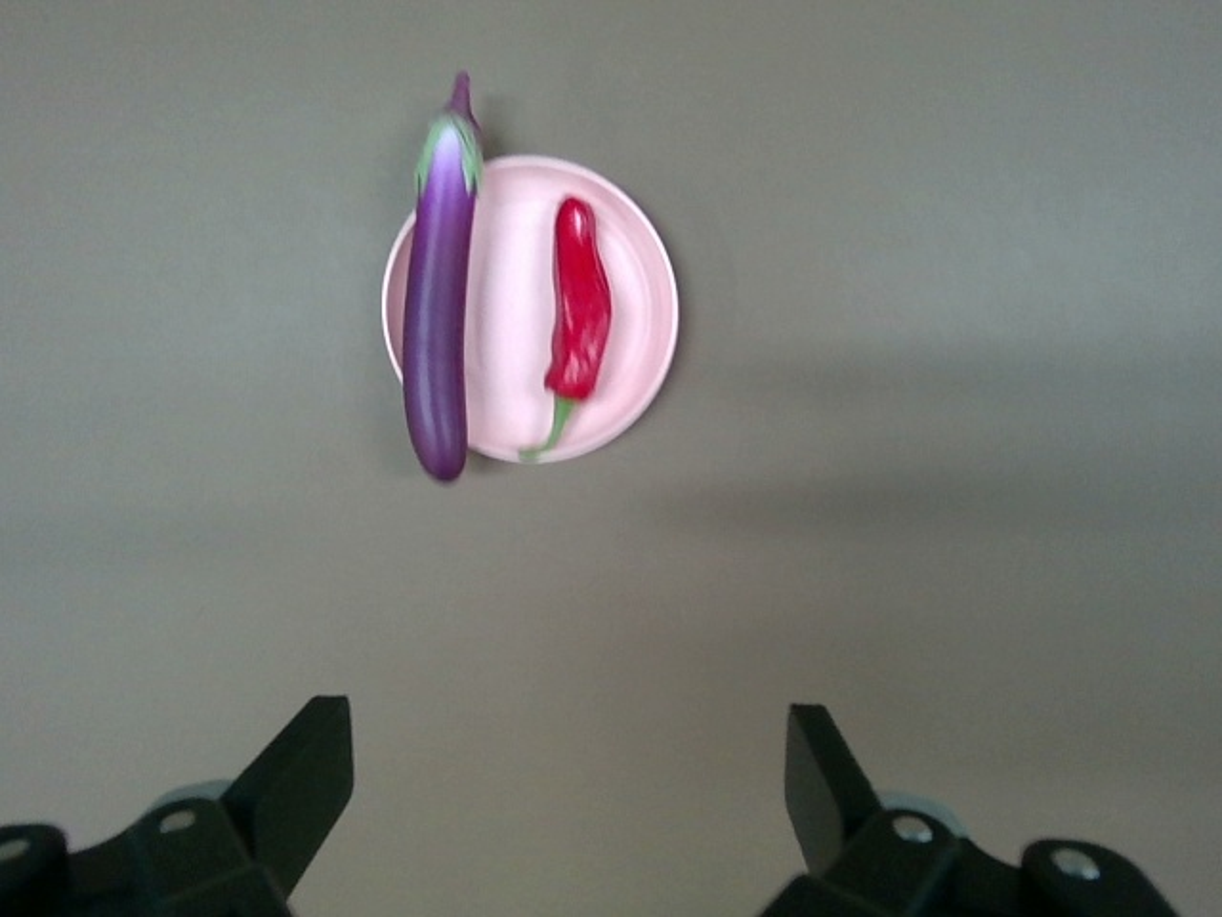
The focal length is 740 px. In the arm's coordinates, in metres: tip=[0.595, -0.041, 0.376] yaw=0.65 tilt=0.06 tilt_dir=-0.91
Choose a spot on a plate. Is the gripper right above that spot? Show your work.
Plate: pixel (510, 295)
Spot straight below the gripper: (602, 477)
Gap right in the picture ≈ -0.060 m
Gap up in the picture ≈ 0.130 m
Picture right, in the arm's axes = (cos(yaw), sin(yaw)) = (cos(0.65), sin(0.65)) = (0.796, 0.605)
Picture up, in the arm's axes = (-sin(yaw), cos(yaw)) = (-0.605, 0.796)
Move = gap right × picture right + gap up × picture up = -0.060 × (0.796, 0.605) + 0.130 × (-0.605, 0.796) = (-0.126, 0.067) m
New position = tip + move = (0.595, -0.041) + (-0.126, 0.067) = (0.469, 0.026) m
Distance to move = √((-0.126)² + 0.067²) = 0.143 m
Lined up (within 0.02 m)? 0.143 ≥ 0.02, so no
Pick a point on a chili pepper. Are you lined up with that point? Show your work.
Chili pepper: pixel (583, 291)
Spot straight below the gripper: (602, 477)
Gap right in the picture ≈ -0.008 m
Gap up in the picture ≈ 0.128 m
Picture right, in the arm's axes = (cos(yaw), sin(yaw)) = (cos(0.65), sin(0.65)) = (0.796, 0.605)
Picture up, in the arm's axes = (-sin(yaw), cos(yaw)) = (-0.605, 0.796)
Move = gap right × picture right + gap up × picture up = -0.008 × (0.796, 0.605) + 0.128 × (-0.605, 0.796) = (-0.084, 0.097) m
New position = tip + move = (0.595, -0.041) + (-0.084, 0.097) = (0.511, 0.056) m
Distance to move = √((-0.084)² + 0.097²) = 0.128 m
Lined up (within 0.02 m)? 0.128 ≥ 0.02, so no
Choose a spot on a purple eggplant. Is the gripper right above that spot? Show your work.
Purple eggplant: pixel (447, 172)
Spot straight below the gripper: (602, 477)
Gap right in the picture ≈ -0.086 m
Gap up in the picture ≈ 0.197 m
Picture right, in the arm's axes = (cos(yaw), sin(yaw)) = (cos(0.65), sin(0.65)) = (0.796, 0.605)
Picture up, in the arm's axes = (-sin(yaw), cos(yaw)) = (-0.605, 0.796)
Move = gap right × picture right + gap up × picture up = -0.086 × (0.796, 0.605) + 0.197 × (-0.605, 0.796) = (-0.188, 0.105) m
New position = tip + move = (0.595, -0.041) + (-0.188, 0.105) = (0.407, 0.064) m
Distance to move = √((-0.188)² + 0.105²) = 0.215 m
Lined up (within 0.02 m)? 0.215 ≥ 0.02, so no
